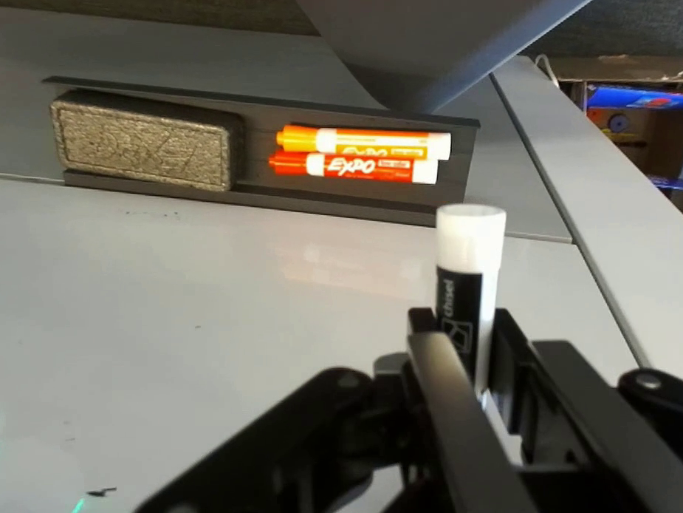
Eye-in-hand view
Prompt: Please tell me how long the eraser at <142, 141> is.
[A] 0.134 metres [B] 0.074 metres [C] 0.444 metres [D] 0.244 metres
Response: A

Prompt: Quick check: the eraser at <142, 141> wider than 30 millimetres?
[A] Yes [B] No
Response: A

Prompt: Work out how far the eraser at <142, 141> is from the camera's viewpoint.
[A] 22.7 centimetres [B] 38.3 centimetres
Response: B

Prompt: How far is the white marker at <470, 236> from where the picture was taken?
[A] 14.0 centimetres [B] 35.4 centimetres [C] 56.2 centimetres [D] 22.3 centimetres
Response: A

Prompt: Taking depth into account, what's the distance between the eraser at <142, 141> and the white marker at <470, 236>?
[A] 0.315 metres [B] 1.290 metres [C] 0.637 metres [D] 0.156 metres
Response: A

